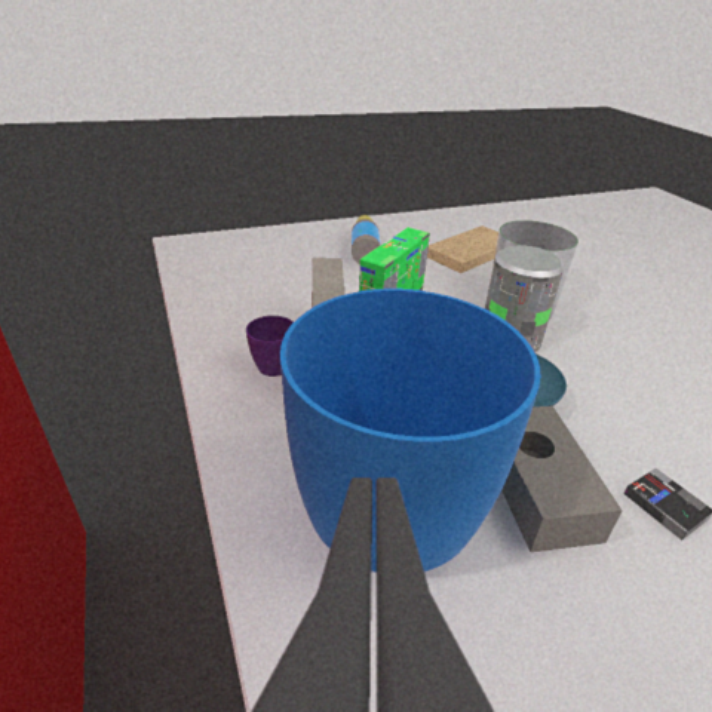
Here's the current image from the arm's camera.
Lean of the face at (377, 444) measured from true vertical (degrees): 1°
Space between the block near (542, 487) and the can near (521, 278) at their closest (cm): 12.8 cm
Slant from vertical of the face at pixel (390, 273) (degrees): 1°
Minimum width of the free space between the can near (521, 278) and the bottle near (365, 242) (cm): 20.5 cm
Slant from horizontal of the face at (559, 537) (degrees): 90°
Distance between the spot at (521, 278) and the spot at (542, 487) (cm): 23.8 cm
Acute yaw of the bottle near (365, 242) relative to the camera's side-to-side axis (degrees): 90°
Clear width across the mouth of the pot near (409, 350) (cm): 16.4 cm
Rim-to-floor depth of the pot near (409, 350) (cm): 14.6 cm
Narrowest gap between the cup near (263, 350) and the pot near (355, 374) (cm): 10.4 cm
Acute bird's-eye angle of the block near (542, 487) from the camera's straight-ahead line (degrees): 10°
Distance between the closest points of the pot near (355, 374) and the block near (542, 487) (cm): 1.5 cm
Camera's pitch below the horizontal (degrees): 36°
